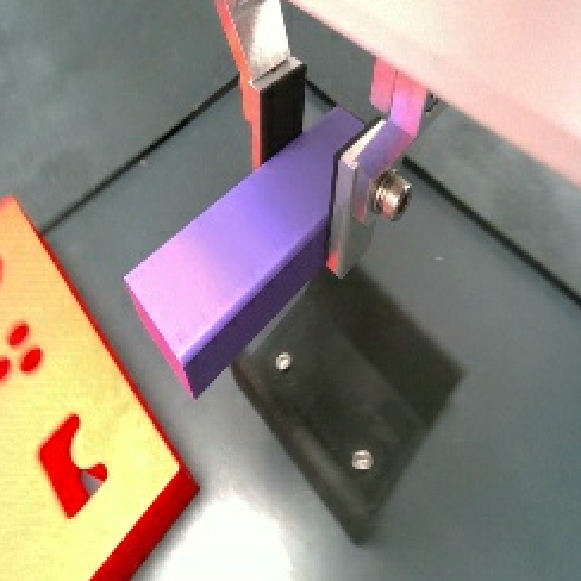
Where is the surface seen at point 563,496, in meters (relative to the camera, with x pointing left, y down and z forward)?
(-0.178, 0.101, 0.244)

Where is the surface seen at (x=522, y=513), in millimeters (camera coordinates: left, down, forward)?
(-150, 108, 241)

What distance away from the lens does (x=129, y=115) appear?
14.36 inches

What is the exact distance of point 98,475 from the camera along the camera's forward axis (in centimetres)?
21.6

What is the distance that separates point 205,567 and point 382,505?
4.59 inches

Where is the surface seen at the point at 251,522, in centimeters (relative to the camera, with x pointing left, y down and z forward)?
(2.6, 11.4, 24.3)

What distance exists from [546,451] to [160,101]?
40.3 centimetres

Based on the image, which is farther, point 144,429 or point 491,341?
point 491,341

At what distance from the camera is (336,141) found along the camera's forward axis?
169mm

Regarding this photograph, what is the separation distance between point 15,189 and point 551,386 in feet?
1.495

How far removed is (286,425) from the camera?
0.215 metres

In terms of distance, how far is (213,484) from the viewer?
0.831 ft

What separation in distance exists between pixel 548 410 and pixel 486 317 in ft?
0.210

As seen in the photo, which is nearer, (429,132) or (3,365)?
(3,365)

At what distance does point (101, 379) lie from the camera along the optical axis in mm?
232

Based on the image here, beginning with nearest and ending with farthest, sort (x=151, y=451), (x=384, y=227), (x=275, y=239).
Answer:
(x=275, y=239) → (x=151, y=451) → (x=384, y=227)

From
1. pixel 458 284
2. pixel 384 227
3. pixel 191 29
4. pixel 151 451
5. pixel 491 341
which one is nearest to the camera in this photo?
pixel 151 451

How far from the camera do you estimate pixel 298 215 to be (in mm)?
148

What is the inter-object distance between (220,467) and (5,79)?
1.004ft

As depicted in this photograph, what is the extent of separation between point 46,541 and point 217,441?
107mm

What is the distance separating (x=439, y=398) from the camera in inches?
9.87

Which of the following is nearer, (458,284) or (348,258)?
(348,258)

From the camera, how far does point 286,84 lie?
0.154 m
